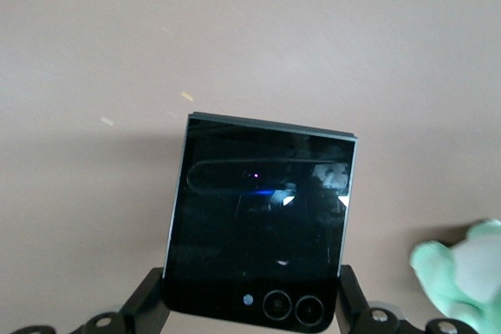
**Question:** To crop away whatever lies beyond the green plush toy, on the side opposite the black phone, which edge of the image would you trim, left or right?
**Answer:** right

**Question:** Which direction word would mislead someone about where the black phone is relative to the green plush toy, right or left?
**Answer:** right

**Question:** Cropping in from just one edge, from which edge, bottom or top, would the green plush toy survive longer than the black phone?
**Answer:** top

**Question:** Subtracting the camera distance of the green plush toy from that of the black phone, is the result negative or positive?
**Answer:** negative

